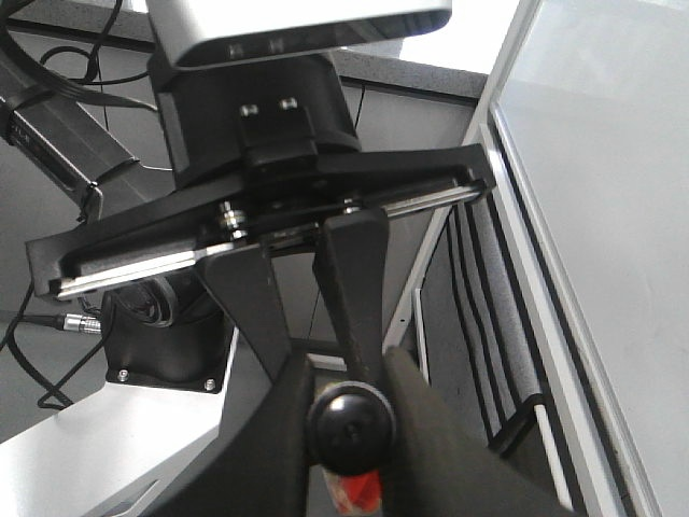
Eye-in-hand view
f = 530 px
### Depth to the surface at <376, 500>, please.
4.5 inches

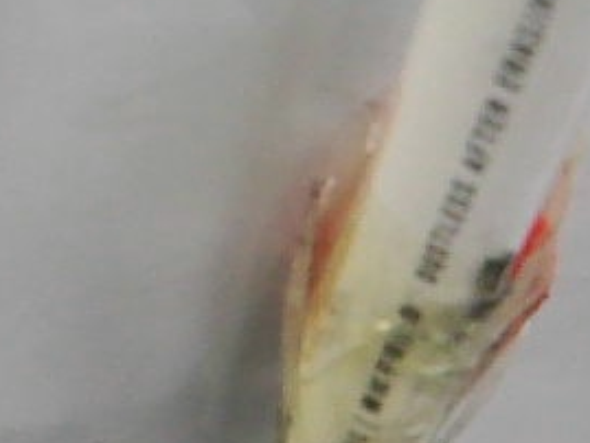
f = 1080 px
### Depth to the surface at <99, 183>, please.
4.5 inches

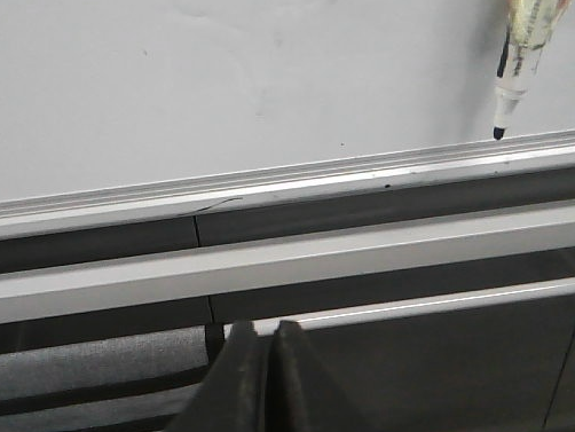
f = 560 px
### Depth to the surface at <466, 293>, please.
14.0 inches

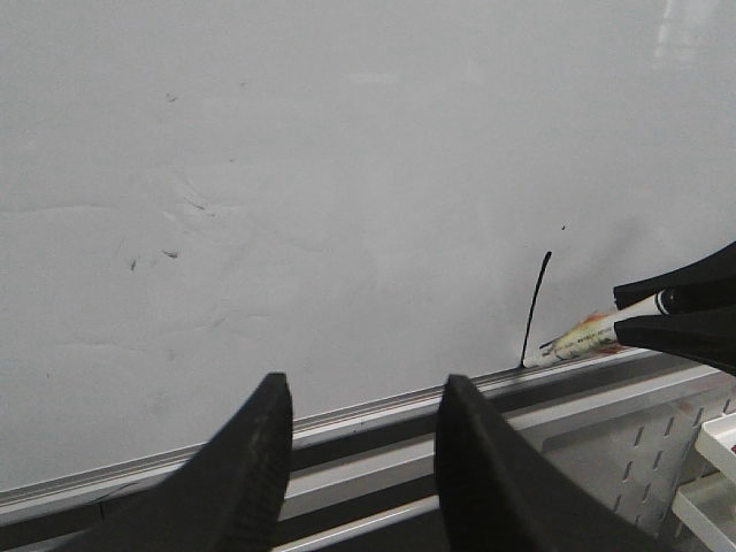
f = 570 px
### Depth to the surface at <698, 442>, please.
22.3 inches

